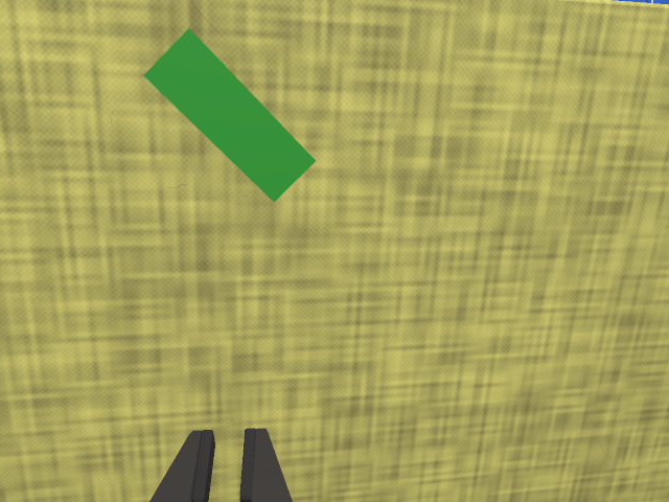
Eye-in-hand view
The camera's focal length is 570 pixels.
- Tell which is farther away: the block at x=229, y=115 or the spot at x=79, y=413. Reply in plain English.
- It would be the spot at x=79, y=413.
- Tell which is farther away: the spot at x=651, y=329 or the spot at x=3, y=111. Reply in plain English.
- It would be the spot at x=651, y=329.
- Tell which is farther away: the spot at x=254, y=146 or the spot at x=117, y=413. Reply in plain English.
- It would be the spot at x=117, y=413.
- How far from the camera would you say the spot at x=600, y=66 is, in centimetres? Reply in plain English.
- Around 28.3 centimetres.
- How far is the spot at x=92, y=170 from where the picture was taken, in centimetres? Reply in plain English.
- Roughly 25.2 centimetres.
